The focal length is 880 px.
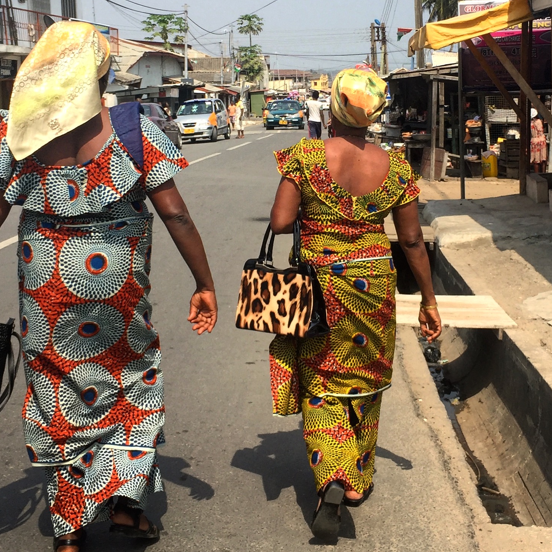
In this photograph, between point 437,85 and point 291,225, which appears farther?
point 437,85

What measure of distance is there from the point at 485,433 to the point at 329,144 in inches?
122

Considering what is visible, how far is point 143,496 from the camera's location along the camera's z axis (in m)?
3.29

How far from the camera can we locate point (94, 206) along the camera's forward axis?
2989mm

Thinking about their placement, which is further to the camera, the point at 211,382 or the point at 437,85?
the point at 437,85

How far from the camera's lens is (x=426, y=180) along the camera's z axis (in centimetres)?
1731

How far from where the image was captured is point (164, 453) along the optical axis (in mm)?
4317

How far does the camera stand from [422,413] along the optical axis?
4.99 meters

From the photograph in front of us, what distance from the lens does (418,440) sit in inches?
178

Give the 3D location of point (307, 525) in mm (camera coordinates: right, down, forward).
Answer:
(128, 1006, 3591)

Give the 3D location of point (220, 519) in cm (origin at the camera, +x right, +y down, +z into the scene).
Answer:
(-23, 99, 361)

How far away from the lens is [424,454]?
4.34 m

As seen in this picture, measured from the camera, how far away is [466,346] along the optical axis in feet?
24.0

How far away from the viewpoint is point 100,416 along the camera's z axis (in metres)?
3.22

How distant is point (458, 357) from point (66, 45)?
5.17 metres

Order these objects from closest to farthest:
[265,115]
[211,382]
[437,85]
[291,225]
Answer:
[291,225]
[211,382]
[437,85]
[265,115]

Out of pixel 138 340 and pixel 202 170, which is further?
pixel 202 170

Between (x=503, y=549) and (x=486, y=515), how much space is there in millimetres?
347

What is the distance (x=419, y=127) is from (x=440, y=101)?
12.7ft

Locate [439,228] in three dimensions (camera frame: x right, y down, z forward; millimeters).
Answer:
(2017, -588, 10744)

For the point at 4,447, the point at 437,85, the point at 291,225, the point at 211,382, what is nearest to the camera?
the point at 291,225

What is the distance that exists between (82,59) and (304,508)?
2.05 meters

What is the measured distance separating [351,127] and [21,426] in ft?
8.10
